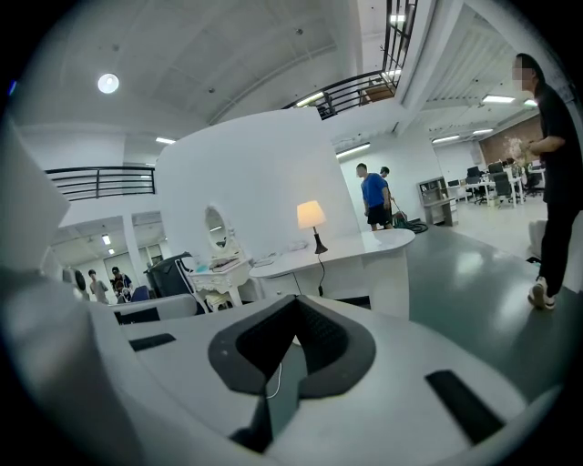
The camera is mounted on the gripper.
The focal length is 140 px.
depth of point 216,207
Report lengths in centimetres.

174.0 cm

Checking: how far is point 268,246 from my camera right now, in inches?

60.9 in

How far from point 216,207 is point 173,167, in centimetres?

163.1 cm

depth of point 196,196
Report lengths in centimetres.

187.0 cm

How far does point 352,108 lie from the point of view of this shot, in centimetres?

214.2 cm

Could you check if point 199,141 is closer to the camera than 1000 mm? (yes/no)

no

